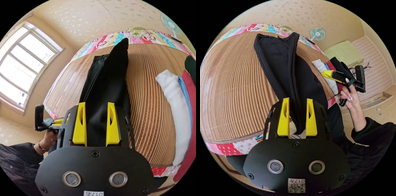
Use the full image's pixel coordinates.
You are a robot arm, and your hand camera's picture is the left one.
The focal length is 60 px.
depth to the surface at (144, 110):
18.3 centimeters
which nearer the surface at (122, 89) vs the surface at (71, 73):
the surface at (122, 89)
estimated depth of the surface at (132, 69):
29.0 centimeters
farther from lens, the surface at (150, 115) or the surface at (82, 64):
the surface at (82, 64)
the surface at (44, 94) observed depth:
109.9 centimeters
